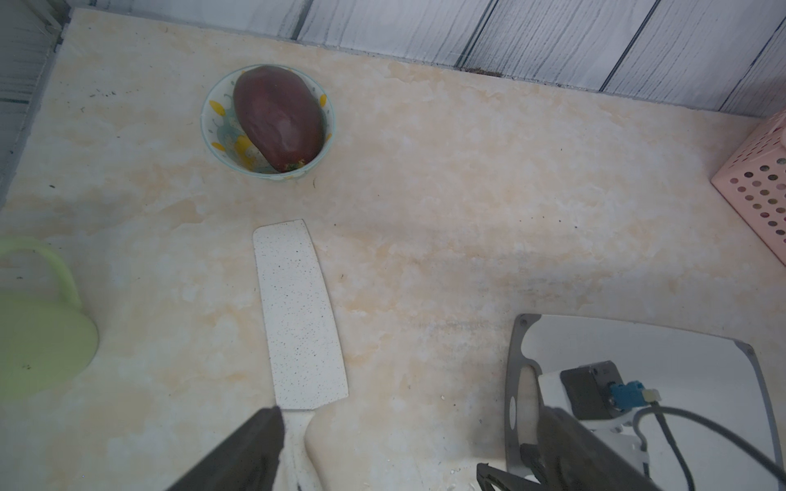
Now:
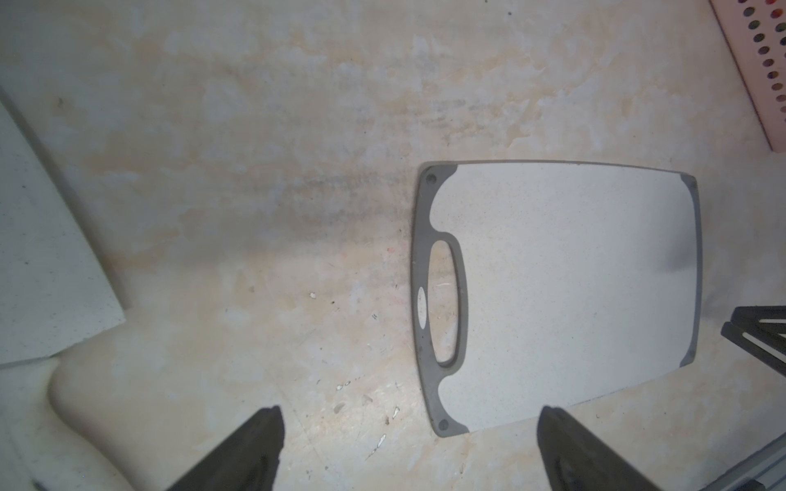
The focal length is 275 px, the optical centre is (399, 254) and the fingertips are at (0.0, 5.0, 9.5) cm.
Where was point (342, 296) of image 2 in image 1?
[461, 401]
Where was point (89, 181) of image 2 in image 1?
[344, 315]
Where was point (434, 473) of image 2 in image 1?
out of view
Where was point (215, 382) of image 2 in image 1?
[379, 446]
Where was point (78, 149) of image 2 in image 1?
[344, 298]
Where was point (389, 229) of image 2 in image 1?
[494, 359]
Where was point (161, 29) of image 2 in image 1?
[389, 242]
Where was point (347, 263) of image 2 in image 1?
[465, 379]
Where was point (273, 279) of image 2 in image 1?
[421, 382]
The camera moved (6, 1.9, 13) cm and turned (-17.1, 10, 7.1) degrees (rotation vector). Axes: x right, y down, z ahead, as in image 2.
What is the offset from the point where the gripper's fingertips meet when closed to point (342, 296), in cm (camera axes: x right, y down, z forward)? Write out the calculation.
Same point in image 1: (461, 401)
Lens distortion: small
With the camera's turn undone = (461, 401) rotated by (17.1, -10, -7.1) degrees = (419, 301)
Parallax in x = 419 - 342 = 77 px
Pixels from centre = 419 - 399 = 20 px
Depth = (focal length · move right - pixels from centre · move ahead) / parallax = (275 · 6 - 20 · 13) / 77 = (1650 - 260) / 77 = 1390 / 77 = 18.1 cm
Right of the camera ≈ -3.7 cm
Down from the camera ≈ 2.6 cm
From the fingertips = (right, down, depth) - fingertips = (-3.7, 2.6, 18.1) - (0.0, 5.0, 9.5) = (-3.7, -2.4, 8.6) cm
Would the fingertips close on that exact spot? no
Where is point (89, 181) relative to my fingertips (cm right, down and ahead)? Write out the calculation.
Same point in image 1: (344, 315)
Lens distortion: small
With the camera's turn undone = (344, 315) rotated by (17.1, -10, -7.1) degrees = (297, 242)
Parallax in x = 297 - 89 = 208 px
Pixels from centre = 297 - 399 = -102 px
Depth = (focal length · move right - pixels from centre · move ahead) / parallax = (275 · 6 - (-102) · 13) / 208 = (1650 - (-1326)) / 208 = 2976 / 208 = 14.3 cm
Right of the camera ≈ -16.2 cm
Down from the camera ≈ -3.6 cm
From the fingertips = (right, down, depth) - fingertips = (-16.2, -3.6, 14.3) - (0.0, 5.0, 9.5) = (-16.2, -8.6, 4.8) cm
Would the fingertips close on that exact spot? no
